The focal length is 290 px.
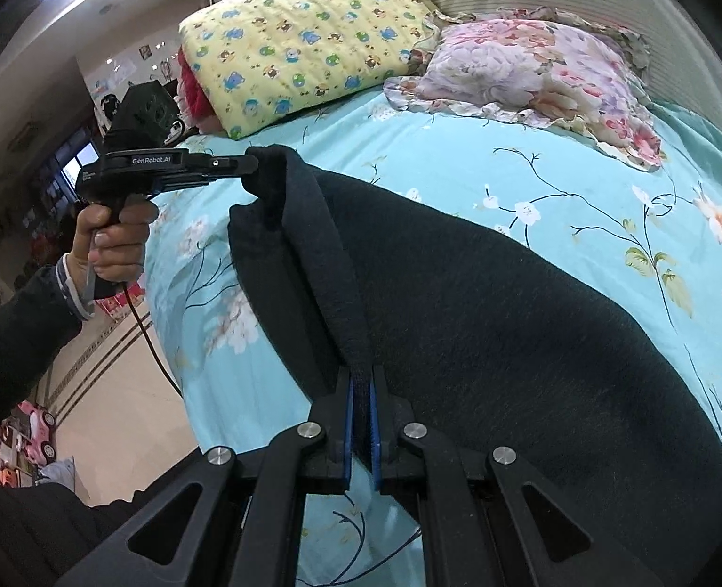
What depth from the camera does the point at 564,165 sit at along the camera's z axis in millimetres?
242

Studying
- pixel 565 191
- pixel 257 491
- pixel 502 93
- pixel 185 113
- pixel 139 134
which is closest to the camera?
pixel 257 491

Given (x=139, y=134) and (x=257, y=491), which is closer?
(x=257, y=491)

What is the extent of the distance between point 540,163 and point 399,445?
12.62 inches

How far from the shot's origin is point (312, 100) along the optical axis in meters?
0.440

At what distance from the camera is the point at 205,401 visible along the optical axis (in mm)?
185

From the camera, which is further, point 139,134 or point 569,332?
point 139,134

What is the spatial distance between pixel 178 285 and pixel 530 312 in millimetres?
326

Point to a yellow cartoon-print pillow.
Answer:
(305, 50)

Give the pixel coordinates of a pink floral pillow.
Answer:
(541, 64)

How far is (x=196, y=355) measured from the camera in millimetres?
211

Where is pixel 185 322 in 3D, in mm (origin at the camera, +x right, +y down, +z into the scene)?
(-167, 27, 239)

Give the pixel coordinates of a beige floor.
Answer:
[117,394]

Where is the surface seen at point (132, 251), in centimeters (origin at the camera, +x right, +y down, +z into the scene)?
(-21.8, -4.1, 21.2)

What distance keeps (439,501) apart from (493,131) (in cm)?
40.4

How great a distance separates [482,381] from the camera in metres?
0.124

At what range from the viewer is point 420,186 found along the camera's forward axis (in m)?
0.274

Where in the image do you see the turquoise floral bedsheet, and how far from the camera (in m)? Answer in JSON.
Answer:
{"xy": [573, 177], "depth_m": 0.227}

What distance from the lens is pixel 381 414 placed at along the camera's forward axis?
0.283ft

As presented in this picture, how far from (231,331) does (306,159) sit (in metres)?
0.262

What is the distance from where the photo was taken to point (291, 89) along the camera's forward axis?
40.0cm
